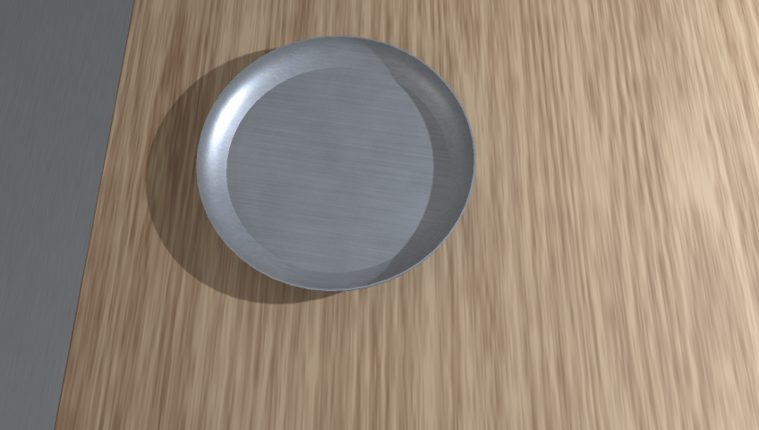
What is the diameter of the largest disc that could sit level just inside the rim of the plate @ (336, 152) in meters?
0.165
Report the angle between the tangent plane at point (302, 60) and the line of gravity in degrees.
52
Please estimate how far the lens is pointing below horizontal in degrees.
71
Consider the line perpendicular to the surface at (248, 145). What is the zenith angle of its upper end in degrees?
0
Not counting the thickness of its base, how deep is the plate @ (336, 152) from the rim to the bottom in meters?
0.015
